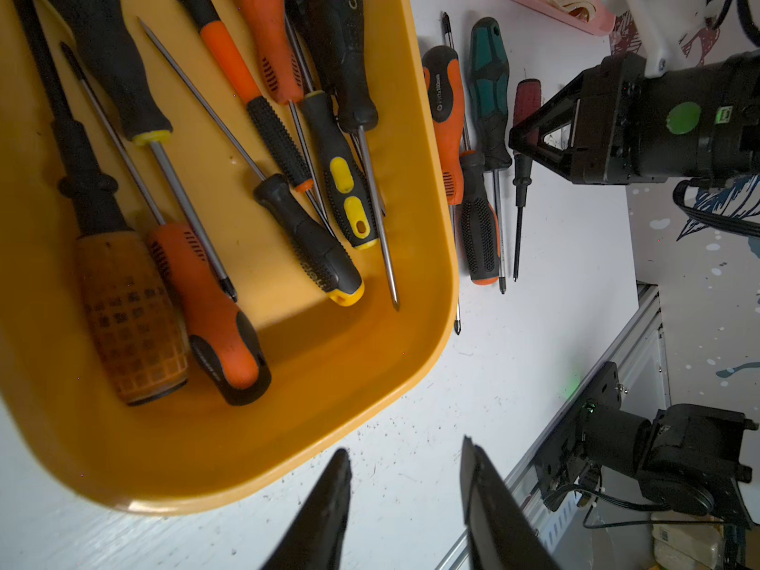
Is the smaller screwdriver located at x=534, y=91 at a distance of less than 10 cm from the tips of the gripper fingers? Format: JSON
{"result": false}
